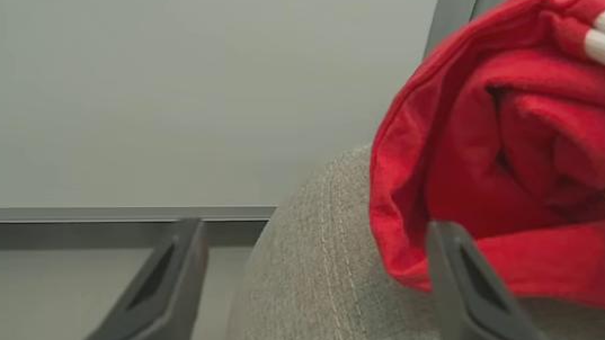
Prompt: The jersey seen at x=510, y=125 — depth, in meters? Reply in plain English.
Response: The z-distance from the camera to the jersey seen at x=510, y=125 is 0.144 meters.

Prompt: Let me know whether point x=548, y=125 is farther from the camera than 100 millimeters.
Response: Yes.

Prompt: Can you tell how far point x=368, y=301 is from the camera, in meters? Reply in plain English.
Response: Seen from the camera, point x=368, y=301 lies at a depth of 0.190 meters.

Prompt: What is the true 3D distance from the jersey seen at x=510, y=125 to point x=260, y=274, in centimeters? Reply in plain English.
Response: In the real scene, the jersey seen at x=510, y=125 and point x=260, y=274 are separated by 14.8 centimeters, point to point.

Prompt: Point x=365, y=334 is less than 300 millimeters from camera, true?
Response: Yes.

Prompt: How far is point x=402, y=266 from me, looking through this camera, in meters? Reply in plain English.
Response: The camera is separated from point x=402, y=266 by 0.152 meters.

